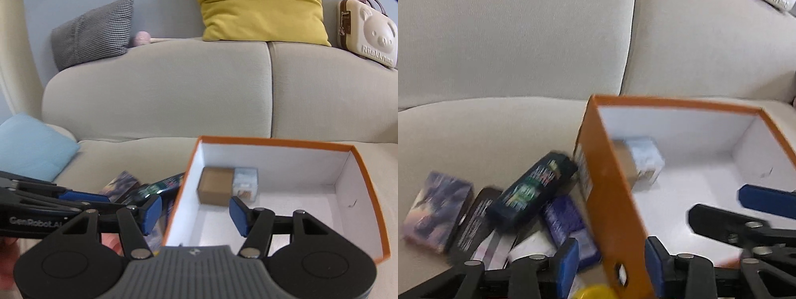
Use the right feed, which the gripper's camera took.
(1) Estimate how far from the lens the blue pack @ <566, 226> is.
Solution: About 0.306 metres.
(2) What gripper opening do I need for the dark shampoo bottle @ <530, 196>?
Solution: About 0.037 metres.
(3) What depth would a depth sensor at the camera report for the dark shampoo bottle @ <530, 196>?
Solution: About 0.281 metres.
